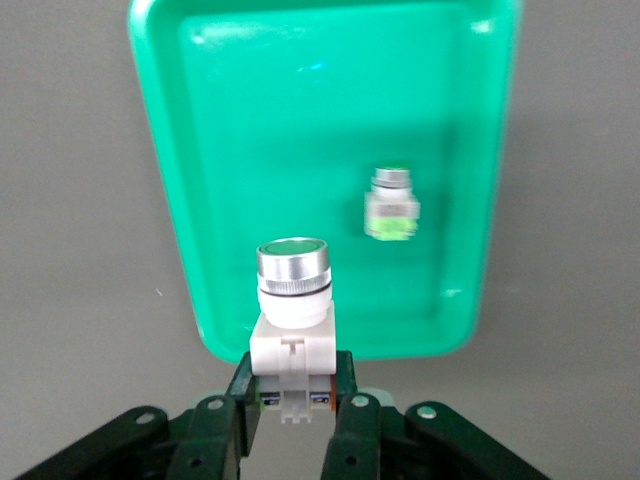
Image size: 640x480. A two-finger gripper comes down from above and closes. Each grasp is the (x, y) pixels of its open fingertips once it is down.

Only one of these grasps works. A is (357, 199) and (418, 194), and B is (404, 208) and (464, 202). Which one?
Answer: A

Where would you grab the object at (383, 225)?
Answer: [[353, 198], [422, 197]]

